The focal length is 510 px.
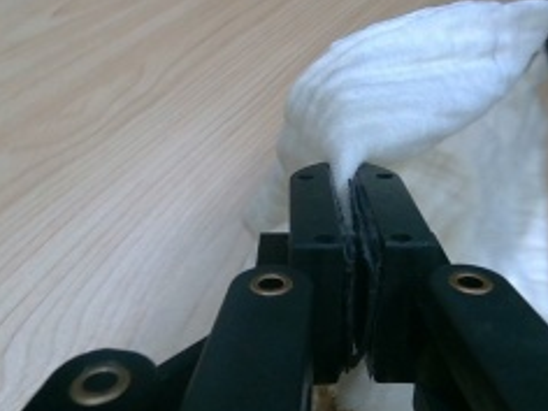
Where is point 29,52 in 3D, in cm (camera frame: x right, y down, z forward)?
(-12.3, -7.7, 26.2)

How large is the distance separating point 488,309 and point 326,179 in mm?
50

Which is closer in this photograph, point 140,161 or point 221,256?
point 221,256

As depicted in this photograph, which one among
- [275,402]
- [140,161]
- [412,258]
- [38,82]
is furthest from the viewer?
[38,82]

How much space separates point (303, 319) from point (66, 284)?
151 mm

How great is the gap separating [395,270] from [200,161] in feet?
0.533

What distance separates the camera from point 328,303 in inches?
3.24

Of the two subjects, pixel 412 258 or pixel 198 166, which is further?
pixel 198 166

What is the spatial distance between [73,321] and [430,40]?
0.156 metres

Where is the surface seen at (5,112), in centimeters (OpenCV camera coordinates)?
(-12.2, -4.2, 23.8)

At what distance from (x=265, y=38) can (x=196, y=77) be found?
5.0 cm

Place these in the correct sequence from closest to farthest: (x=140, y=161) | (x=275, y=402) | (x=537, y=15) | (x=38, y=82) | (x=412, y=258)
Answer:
(x=275, y=402)
(x=412, y=258)
(x=537, y=15)
(x=140, y=161)
(x=38, y=82)

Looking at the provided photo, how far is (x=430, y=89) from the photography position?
14.8cm

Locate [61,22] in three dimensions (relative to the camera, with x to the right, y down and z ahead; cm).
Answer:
(-11.3, -9.8, 27.7)

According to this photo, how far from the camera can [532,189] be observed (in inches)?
9.13

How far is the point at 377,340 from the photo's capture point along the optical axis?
8.3cm

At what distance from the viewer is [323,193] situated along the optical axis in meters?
0.101

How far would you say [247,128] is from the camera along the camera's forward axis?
0.245 m

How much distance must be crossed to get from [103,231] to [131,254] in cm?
1.6

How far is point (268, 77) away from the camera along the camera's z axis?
10.48 inches

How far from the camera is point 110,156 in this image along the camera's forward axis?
9.00 inches

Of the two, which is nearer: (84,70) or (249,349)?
(249,349)

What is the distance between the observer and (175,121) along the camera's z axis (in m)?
0.243
